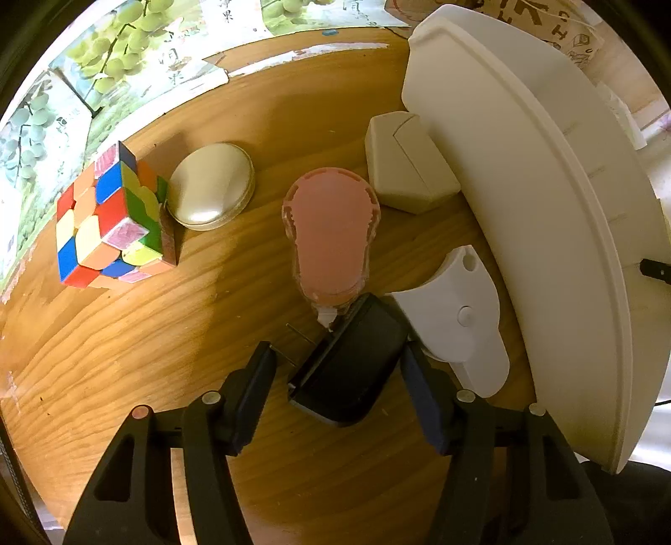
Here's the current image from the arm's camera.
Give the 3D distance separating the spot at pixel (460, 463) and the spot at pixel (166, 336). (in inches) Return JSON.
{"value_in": 5.8}
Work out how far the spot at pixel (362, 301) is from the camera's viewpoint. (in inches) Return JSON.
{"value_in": 4.4}
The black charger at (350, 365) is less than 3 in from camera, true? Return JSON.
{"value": false}
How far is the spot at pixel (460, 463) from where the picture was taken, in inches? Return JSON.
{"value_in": 1.8}
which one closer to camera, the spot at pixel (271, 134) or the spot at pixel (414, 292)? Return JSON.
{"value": "spot at pixel (414, 292)"}
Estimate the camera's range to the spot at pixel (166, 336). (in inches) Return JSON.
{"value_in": 4.7}
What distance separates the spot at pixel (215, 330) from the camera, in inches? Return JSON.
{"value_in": 4.9}
